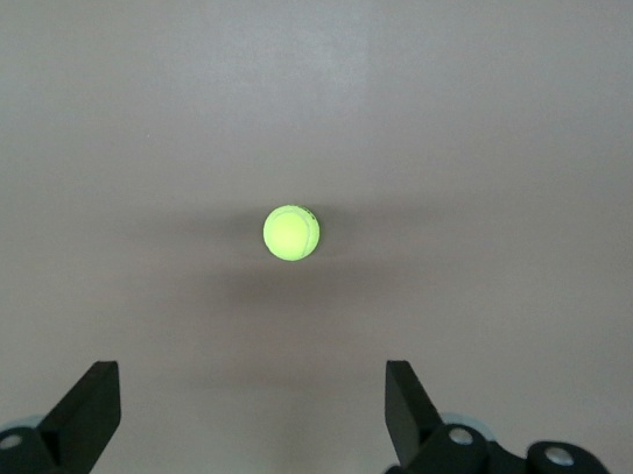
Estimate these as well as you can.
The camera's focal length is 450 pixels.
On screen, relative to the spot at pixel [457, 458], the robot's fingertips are higher.
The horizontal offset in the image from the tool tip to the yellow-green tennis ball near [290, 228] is 1.9 cm to the right.
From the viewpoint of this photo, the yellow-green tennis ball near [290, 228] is 48.6 cm away.
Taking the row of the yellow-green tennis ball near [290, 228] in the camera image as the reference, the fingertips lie below it.
